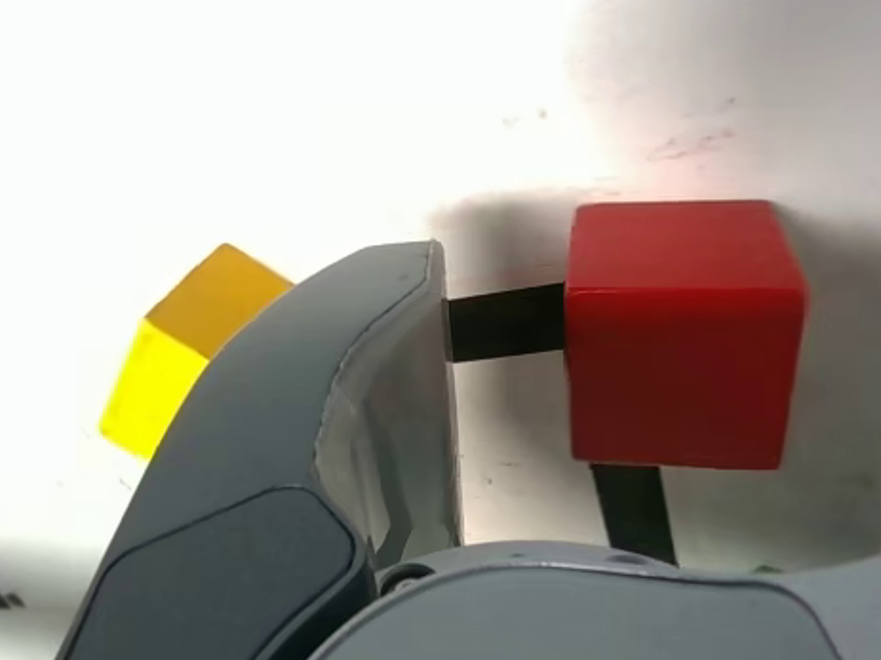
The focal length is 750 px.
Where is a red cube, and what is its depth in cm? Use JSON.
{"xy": [682, 333], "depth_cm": 12.6}
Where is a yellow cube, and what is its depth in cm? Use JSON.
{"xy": [183, 354], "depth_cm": 15.9}
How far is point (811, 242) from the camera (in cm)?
15.7
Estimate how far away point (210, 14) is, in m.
0.16
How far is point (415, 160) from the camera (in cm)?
16.7
